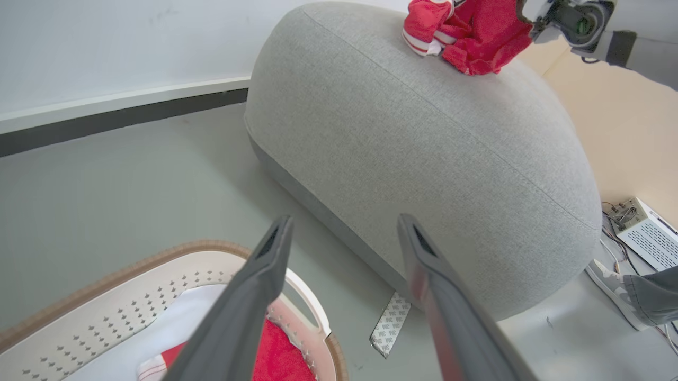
depth of the point at x=279, y=87 relative to the point at x=261, y=293, how much more
Tell me briefly.

Estimated 11.9 in.

If you measured from the camera, would the point at x=90, y=301 or the point at x=71, y=72 be closer? Tell me briefly.

Pretty sure it's the point at x=90, y=301.

The point at x=251, y=232 from the point at x=279, y=87, distance? Tell me briefly.

About 9.8 in apart.

What's the camera depth reading for the point at x=555, y=303? Tell me briefly.

Estimated at 27.9 in.

How far into the scene is the point at x=251, y=232, counting from the camera? Tell me briefly.

Around 18.2 in.

